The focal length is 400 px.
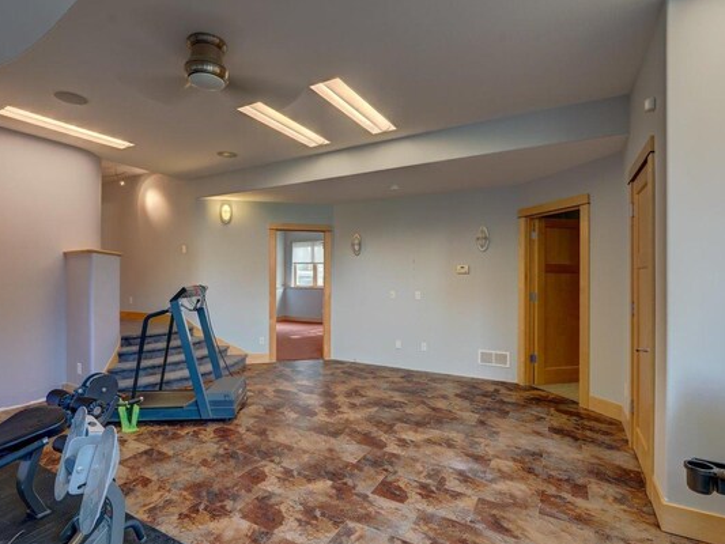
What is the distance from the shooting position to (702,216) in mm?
2164

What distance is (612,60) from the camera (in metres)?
2.82

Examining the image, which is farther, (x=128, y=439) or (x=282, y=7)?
(x=128, y=439)

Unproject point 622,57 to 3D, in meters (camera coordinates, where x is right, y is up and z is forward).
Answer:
(1.73, 1.43, 2.79)

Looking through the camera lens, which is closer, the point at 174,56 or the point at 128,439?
the point at 174,56

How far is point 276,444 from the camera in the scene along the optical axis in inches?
129

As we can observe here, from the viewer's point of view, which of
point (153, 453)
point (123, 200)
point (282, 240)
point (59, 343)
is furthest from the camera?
point (282, 240)

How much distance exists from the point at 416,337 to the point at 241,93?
4.15 m

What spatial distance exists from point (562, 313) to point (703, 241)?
3304mm

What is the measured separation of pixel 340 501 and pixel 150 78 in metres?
2.63

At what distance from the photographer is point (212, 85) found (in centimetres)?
231

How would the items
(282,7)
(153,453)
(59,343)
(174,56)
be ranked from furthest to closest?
(59,343)
(153,453)
(174,56)
(282,7)

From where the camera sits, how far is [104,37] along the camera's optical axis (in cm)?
227

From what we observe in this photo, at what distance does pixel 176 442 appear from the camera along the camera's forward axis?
3258mm

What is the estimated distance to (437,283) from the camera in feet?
18.9

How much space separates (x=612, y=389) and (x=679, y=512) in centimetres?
196

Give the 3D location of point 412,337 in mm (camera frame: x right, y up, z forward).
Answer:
(716, -960, 5943)

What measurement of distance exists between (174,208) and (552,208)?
5431 millimetres

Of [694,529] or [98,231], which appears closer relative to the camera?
[694,529]

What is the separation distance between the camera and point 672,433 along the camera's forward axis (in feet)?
7.29

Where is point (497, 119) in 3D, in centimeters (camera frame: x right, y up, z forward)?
(121, 140, 373)

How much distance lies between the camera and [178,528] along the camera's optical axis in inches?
84.7

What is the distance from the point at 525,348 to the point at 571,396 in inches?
27.5
